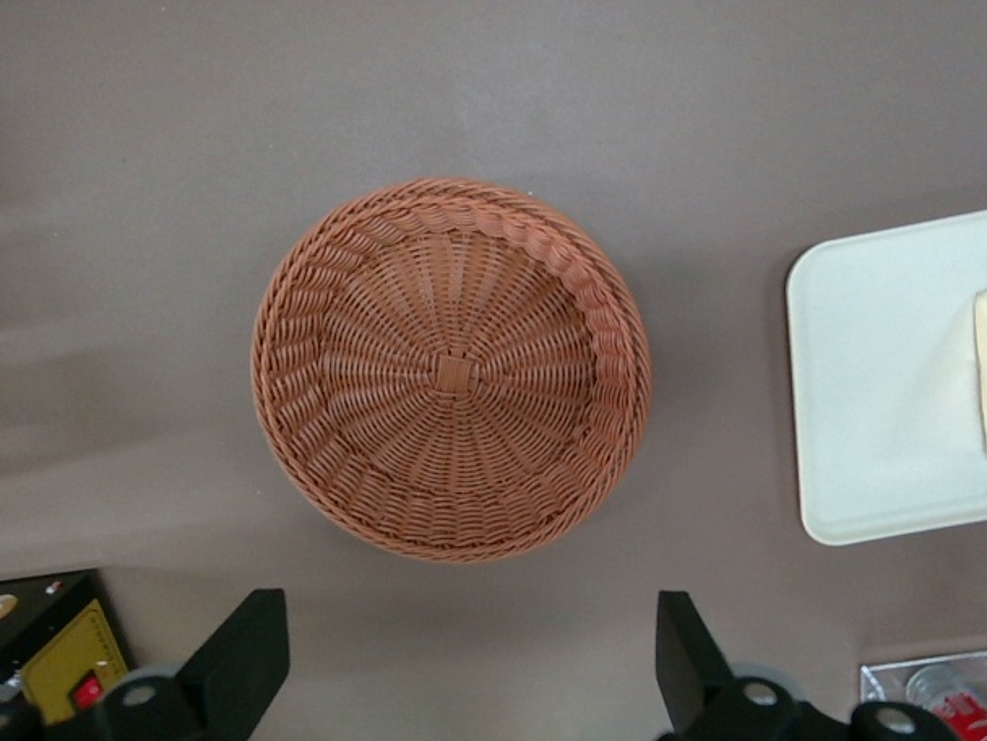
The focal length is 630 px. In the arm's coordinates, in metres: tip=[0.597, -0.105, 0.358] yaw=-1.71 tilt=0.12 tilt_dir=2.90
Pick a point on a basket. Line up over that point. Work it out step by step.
Basket: pixel (452, 353)
Going straight down, the gripper lands at: (510, 341)
Gap right in the image: about -0.047 m
Gap up in the image: about -0.010 m
Image right, in the arm's axes = (cos(yaw), sin(yaw)) = (cos(-1.71), sin(-1.71)) = (-0.139, -0.990)
Image up, in the arm's axes = (-sin(yaw), cos(yaw)) = (0.990, -0.139)
Move = gap right * image right + gap up * image up = -0.047 * (-0.139, -0.990) + (-0.010) * (0.990, -0.139) = (-0.003, 0.048) m
New position = tip + move = (0.597, -0.105) + (-0.003, 0.048) = (0.594, -0.057) m
Length of the move = sqrt((-0.003)^2 + 0.048^2) = 0.048 m
Lined up before moving (within 0.02 m)? 0.048 >= 0.02, so no
